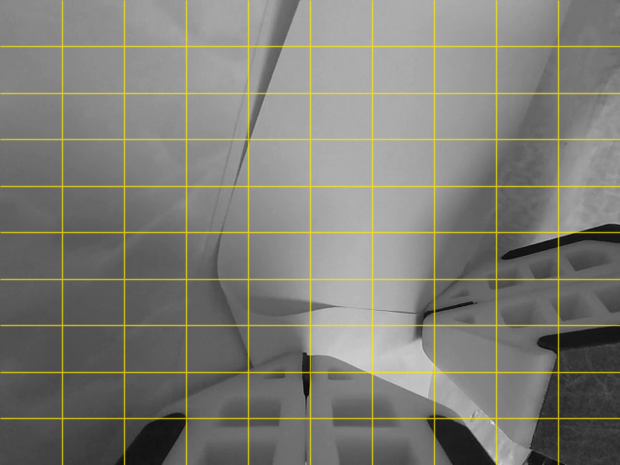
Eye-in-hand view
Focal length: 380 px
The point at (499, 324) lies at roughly 10.6 cm from the camera.
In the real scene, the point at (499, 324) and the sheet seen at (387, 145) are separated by 5.9 cm, point to point.
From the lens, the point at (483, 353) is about 10.5 cm away.
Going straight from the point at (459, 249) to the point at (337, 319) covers 6.0 cm.
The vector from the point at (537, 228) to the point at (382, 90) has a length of 13.3 cm.
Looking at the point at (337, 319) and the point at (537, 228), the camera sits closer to the point at (337, 319).
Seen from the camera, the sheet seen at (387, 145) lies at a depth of 9.5 cm.
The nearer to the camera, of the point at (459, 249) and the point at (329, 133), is the point at (329, 133).
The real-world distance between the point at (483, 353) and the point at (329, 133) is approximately 7.4 cm.
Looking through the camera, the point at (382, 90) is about 8.9 cm away.
